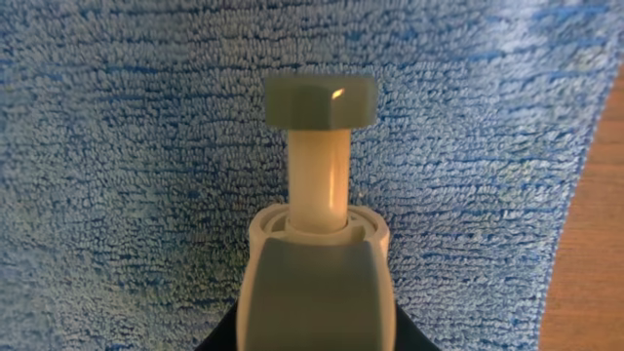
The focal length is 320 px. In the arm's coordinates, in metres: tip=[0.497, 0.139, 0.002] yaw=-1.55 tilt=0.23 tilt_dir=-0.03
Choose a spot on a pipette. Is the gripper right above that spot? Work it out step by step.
Pipette: pixel (317, 279)
Where the gripper would land: (306, 288)
Error right in the picture ≈ 0.004 m
Error up in the picture ≈ 0.021 m
Picture right, in the arm's axes = (cos(yaw), sin(yaw)) = (cos(-1.55), sin(-1.55)) = (0.021, -1.000)
Picture up, in the arm's axes = (-sin(yaw), cos(yaw)) = (1.000, 0.021)
Move = error right × picture right + error up × picture up = 0.004 × (0.021, -1.000) + 0.021 × (1.000, 0.021) = (0.021, -0.004) m
New position = tip + move = (0.497, 0.139) + (0.021, -0.004) = (0.518, 0.135) m
Distance to move = √(0.021² + (-0.004)²) = 0.021 m
Lined up (within 0.02 m)? 0.021 ≥ 0.02, so no
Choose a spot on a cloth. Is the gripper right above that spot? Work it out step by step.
Cloth: pixel (118, 146)
Where the gripper would land: (306, 288)
Error right in the picture ≈ -0.054 m
Error up in the picture ≈ 0.045 m
Picture right, in the arm's axes = (cos(yaw), sin(yaw)) = (cos(-1.55), sin(-1.55)) = (0.021, -1.000)
Picture up, in the arm's axes = (-sin(yaw), cos(yaw)) = (1.000, 0.021)
Move = error right × picture right + error up × picture up = -0.054 × (0.021, -1.000) + 0.045 × (1.000, 0.021) = (0.044, 0.055) m
New position = tip + move = (0.497, 0.139) + (0.044, 0.055) = (0.541, 0.194) m
Distance to move = √(0.044² + 0.055²) = 0.070 m
Lined up (within 0.02 m)? 0.070 ≥ 0.02, so no
